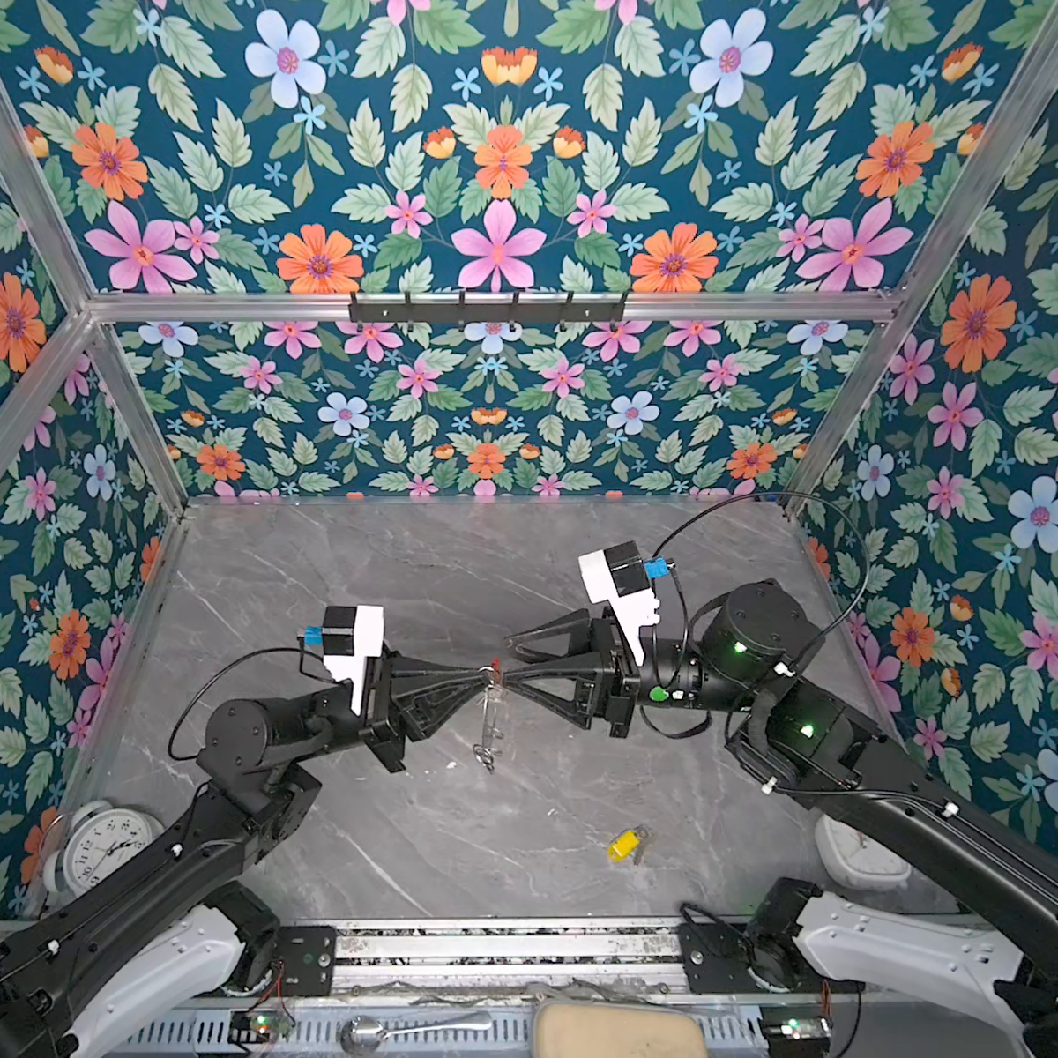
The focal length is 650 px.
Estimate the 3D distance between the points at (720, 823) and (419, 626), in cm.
51.8
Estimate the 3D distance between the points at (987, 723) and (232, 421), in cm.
120.4
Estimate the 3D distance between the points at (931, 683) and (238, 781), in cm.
96.1
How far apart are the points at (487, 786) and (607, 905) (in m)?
0.207
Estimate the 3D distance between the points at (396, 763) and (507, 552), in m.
0.662
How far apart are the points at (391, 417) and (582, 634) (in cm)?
68.9
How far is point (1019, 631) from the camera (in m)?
0.789
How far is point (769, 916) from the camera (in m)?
0.670
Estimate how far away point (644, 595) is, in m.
0.489
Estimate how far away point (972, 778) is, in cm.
85.8
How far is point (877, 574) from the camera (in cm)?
103.9
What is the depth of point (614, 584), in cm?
48.8
